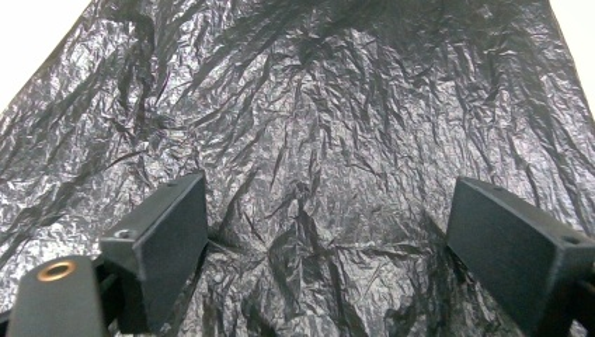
What is the distance between the camera and the bag at x=316, y=127?
14.6 centimeters

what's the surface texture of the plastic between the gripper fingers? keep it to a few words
crinkled all over

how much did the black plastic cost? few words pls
can't tell from a photo

distance from the bag at x=316, y=127 to the surface at x=389, y=41?
7.2 centimeters

How much distance lies between the surface at x=351, y=87 and the surface at x=198, y=97, point to point?
7.7 centimeters

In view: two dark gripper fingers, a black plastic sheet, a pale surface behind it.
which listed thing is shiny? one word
sheet

